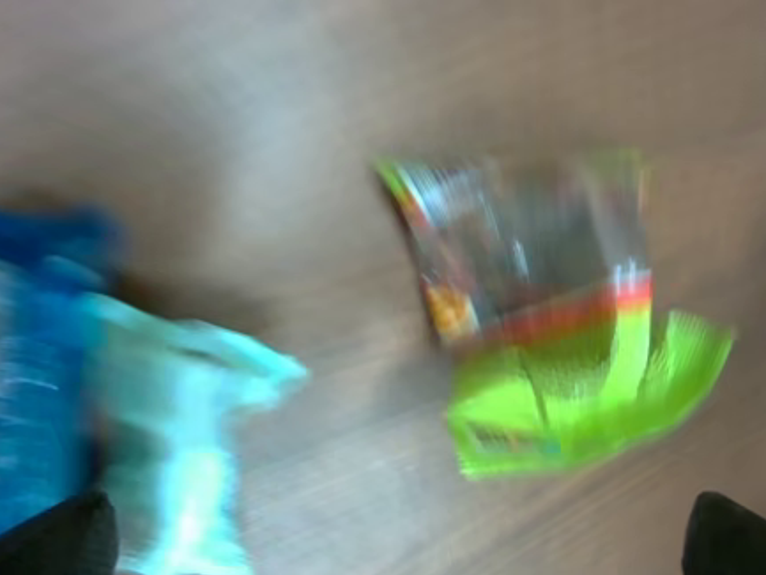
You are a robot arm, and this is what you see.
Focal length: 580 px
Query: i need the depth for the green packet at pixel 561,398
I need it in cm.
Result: 22.2 cm or so.
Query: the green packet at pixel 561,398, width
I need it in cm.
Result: About 5.2 cm, judging by the image.
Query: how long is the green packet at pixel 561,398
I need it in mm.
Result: 118 mm end to end.
